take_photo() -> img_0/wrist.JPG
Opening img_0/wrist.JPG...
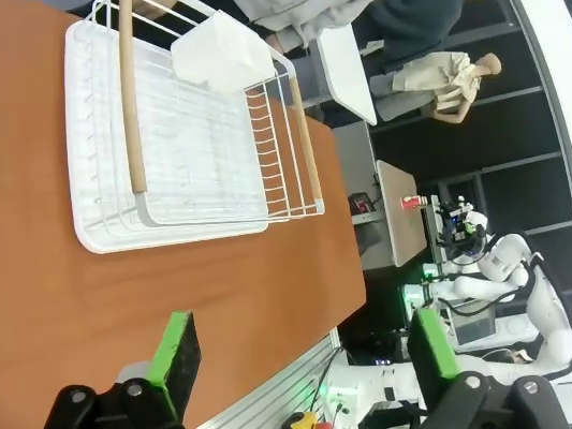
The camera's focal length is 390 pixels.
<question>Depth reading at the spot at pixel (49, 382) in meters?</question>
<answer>0.325</answer>
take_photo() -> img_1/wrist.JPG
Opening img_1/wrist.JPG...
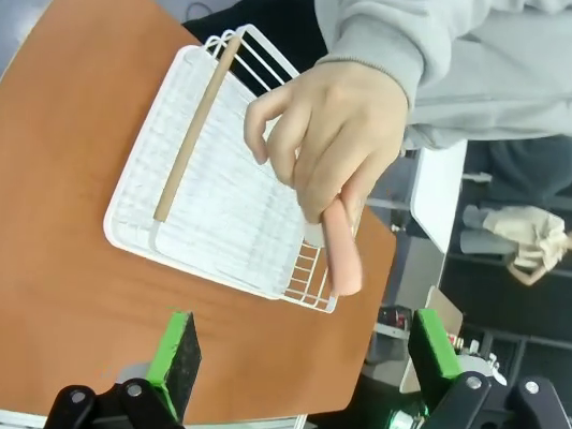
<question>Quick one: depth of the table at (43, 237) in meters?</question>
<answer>0.404</answer>
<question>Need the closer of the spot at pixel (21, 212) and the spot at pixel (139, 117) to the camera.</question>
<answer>spot at pixel (21, 212)</answer>
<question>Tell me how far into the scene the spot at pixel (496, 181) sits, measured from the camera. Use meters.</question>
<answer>2.231</answer>
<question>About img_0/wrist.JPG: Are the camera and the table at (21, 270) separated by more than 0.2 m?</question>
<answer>Yes</answer>
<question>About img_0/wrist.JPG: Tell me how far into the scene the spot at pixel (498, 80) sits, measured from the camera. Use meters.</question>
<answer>4.114</answer>
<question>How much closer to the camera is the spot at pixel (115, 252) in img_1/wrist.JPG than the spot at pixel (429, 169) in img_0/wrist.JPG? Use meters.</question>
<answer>4.287</answer>
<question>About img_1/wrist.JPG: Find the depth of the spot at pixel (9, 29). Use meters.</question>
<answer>0.871</answer>
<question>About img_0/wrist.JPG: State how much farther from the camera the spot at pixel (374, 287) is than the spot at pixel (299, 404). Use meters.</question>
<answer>1.243</answer>
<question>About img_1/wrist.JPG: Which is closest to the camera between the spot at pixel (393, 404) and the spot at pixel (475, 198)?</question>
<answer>spot at pixel (393, 404)</answer>
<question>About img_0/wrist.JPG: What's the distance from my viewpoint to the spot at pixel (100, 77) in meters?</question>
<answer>0.466</answer>
